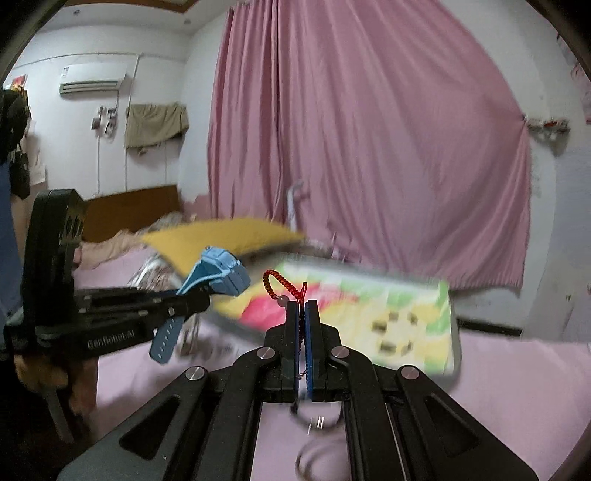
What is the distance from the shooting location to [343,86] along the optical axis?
113.7 cm

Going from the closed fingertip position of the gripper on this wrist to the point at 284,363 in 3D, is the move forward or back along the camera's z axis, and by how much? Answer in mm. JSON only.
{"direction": "back", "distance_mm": 52}

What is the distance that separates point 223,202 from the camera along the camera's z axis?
2.011m

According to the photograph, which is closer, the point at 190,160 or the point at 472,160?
the point at 472,160

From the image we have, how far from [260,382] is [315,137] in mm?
1519

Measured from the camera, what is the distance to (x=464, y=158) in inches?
34.91

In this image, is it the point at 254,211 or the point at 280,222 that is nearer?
the point at 280,222

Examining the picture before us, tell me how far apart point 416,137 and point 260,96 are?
1.122 meters

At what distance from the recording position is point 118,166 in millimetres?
1731

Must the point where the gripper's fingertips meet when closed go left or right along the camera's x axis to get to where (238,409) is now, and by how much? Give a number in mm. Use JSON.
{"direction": "left", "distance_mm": 18}

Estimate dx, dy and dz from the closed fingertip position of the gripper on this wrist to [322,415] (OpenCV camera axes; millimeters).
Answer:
(23, 119, 41)

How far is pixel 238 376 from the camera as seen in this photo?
0.213 ft

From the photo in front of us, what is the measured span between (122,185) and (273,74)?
1.882 metres

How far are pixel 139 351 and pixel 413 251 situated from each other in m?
1.335

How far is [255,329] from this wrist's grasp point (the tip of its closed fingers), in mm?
145

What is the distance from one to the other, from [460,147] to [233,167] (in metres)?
1.691

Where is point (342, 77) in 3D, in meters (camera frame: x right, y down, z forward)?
(0.289, -1.088, 1.115)

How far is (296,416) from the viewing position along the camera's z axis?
0.171 metres

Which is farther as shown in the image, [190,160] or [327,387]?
[190,160]

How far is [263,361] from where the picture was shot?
0.074 m

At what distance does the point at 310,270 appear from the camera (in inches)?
19.08

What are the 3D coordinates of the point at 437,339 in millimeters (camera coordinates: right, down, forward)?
(190, 122, 246)

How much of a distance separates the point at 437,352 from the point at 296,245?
88.2 cm

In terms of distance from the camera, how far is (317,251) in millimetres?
1157

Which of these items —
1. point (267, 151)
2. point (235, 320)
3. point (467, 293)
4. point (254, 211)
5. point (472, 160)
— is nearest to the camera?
point (235, 320)

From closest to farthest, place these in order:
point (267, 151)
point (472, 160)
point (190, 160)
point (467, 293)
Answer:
1. point (472, 160)
2. point (467, 293)
3. point (267, 151)
4. point (190, 160)

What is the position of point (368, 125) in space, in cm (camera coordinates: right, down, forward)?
(41.7, -72.4, 114.4)
